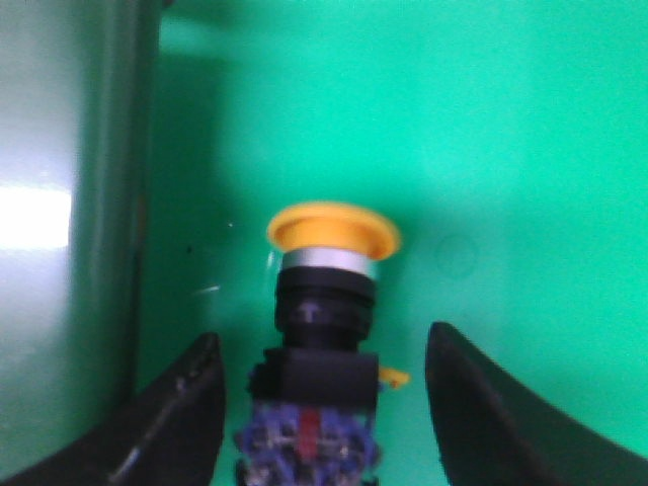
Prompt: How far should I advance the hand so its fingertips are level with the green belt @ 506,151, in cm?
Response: 8.8 cm

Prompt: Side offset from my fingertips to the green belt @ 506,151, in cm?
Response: right: 6.6 cm

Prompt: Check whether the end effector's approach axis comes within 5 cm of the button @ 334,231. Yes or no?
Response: yes

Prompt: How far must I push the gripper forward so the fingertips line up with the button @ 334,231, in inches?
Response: 0.8 in

